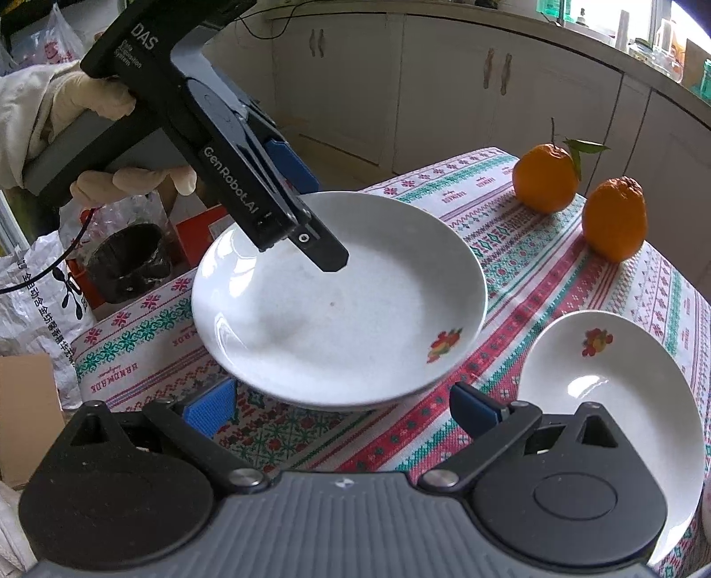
Of the two, the spot at pixel (156,133) and the spot at pixel (516,154), the farther is the spot at pixel (516,154).
The camera is separated from the spot at pixel (407,268) by 0.20 m.
Of the spot at pixel (100,462) and the spot at pixel (131,230), nearest the camera position is the spot at pixel (100,462).
Along the camera's viewing axis, the spot at pixel (405,375) is 0.16 m out.
The straight-line distance between the spot at pixel (131,230) and the spot at pixel (100,462) is 0.96 m.
The spot at pixel (341,95) sits 1.23 m from the camera.
The real-world distance between the spot at pixel (341,95) and the spot at pixel (516,154) is approximately 0.80 m.
